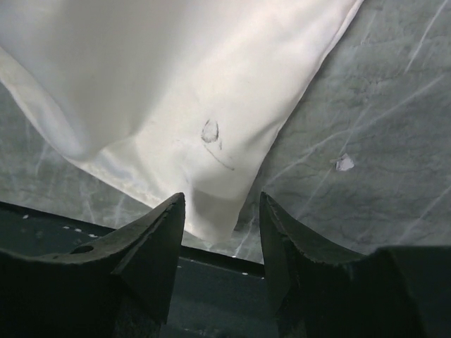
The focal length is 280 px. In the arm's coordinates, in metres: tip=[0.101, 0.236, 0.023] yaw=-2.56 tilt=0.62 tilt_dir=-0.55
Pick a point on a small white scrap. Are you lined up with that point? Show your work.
Small white scrap: at (343, 163)
Spot straight below the gripper: (228, 192)
Offset right in the picture ~ 0.061 m
Offset up in the picture ~ 0.021 m
Picture right, in the arm's axes = (cos(yaw), sin(yaw)) = (cos(-2.56), sin(-2.56)) = (-0.836, -0.549)
Picture up, in the arm's axes = (-sin(yaw), cos(yaw)) = (0.549, -0.836)
Move = offset right * picture right + offset up * picture up = 0.061 * (-0.836, -0.549) + 0.021 * (0.549, -0.836) = (-0.039, -0.051) m
Target = tip + move = (0.101, 0.236) + (-0.039, -0.051) = (0.062, 0.185) m
Distance to move = sqrt((-0.039)**2 + (-0.051)**2) = 0.064 m
Lined up (within 0.02 m)? 0.064 >= 0.02, so no
